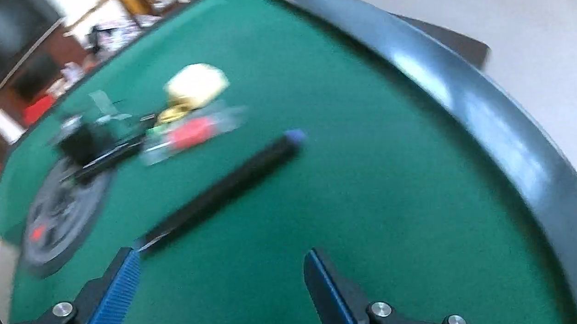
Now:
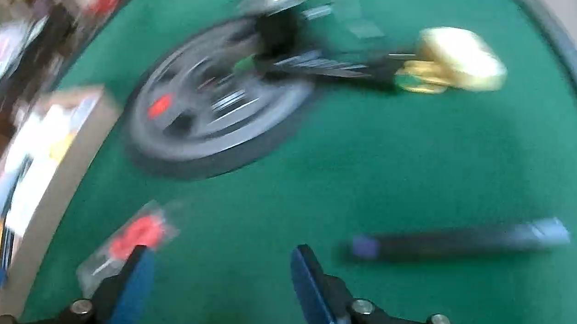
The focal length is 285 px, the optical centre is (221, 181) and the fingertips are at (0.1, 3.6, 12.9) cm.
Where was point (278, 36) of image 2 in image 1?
[83, 149]
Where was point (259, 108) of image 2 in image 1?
[83, 203]
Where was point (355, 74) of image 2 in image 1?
[128, 146]
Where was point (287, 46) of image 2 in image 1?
[92, 153]
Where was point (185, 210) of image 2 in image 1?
[62, 287]
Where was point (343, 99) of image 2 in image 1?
[127, 167]
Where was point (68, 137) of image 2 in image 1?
out of view
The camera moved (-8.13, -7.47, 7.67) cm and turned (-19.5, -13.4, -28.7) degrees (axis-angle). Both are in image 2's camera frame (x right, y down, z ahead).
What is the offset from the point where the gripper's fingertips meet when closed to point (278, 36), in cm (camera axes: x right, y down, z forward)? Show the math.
Match in image 1: (83, 149)
Lens distortion: too large to triangulate
Estimated depth ~ 23.2 cm
Right of the camera ~ 5.3 cm
Down from the camera ~ -13.3 cm
Offset = (right, down, depth) - fingertips = (5.3, -13.3, 23.2) - (0.1, 3.6, 12.9) = (5.2, -16.9, 10.3) cm
If I closed now, would that point be between the fingertips? no
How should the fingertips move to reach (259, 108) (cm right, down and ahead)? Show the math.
Match in image 1: (83, 203)
Lens distortion: too large to triangulate
Estimated depth ~ 21.9 cm
Right of the camera ~ 3.1 cm
Down from the camera ~ -5.8 cm
Offset = (right, down, depth) - fingertips = (3.1, -5.8, 21.9) - (0.1, 3.6, 12.9) = (3.0, -9.4, 9.0) cm
If I closed now, would that point be between the fingertips? no
